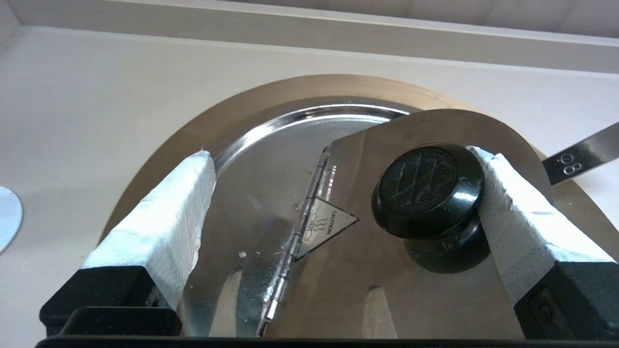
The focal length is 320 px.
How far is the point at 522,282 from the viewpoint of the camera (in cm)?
8.4

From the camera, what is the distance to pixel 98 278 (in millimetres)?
69

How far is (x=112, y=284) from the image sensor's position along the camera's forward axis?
0.067m

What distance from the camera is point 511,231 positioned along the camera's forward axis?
0.293 ft

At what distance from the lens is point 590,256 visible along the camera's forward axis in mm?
74
